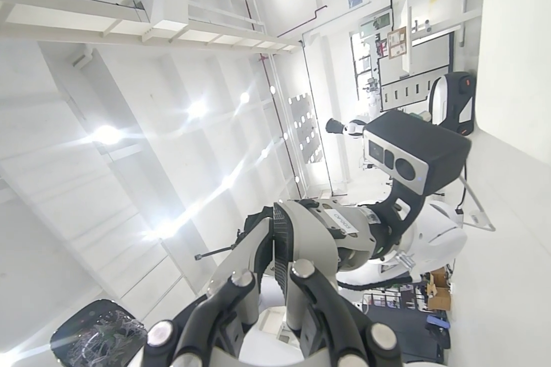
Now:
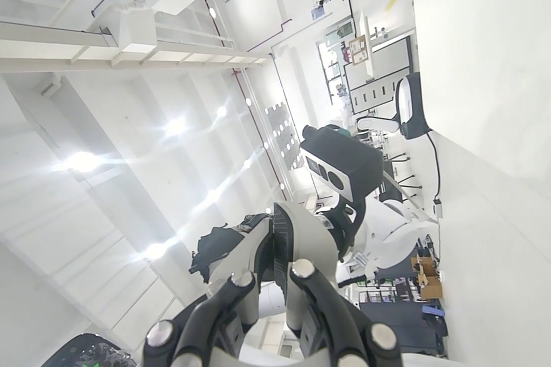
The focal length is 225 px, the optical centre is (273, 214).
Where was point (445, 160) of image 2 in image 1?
[475, 168]
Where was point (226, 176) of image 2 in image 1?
[242, 164]
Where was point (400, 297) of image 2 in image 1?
[406, 304]
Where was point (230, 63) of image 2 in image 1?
[258, 48]
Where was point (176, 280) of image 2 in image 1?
[184, 260]
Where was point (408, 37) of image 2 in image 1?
[452, 33]
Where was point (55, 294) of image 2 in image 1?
[72, 259]
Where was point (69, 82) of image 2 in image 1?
[100, 55]
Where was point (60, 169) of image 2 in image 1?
[85, 141]
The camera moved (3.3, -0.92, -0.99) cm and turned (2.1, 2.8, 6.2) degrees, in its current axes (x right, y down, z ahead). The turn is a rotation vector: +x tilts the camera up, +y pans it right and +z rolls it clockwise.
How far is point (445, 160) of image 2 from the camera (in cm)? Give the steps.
Match in image 1: (475, 168)
Lens distortion: small
With the camera's turn undone = (475, 168) rotated by (-2.1, -2.8, -6.2) degrees = (449, 158)
Parallax in x = 449 - 445 = 4 px, too small to triangulate
Estimated depth ≈ 243.5 cm
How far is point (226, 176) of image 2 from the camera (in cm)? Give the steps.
Match in image 1: (242, 164)
Lens distortion: small
With the camera's turn undone = (242, 164) rotated by (-2.1, -2.8, -6.2) degrees = (226, 176)
Parallax in x = 226 - 226 = 0 px, too small to triangulate
Estimated depth ≈ 678.2 cm
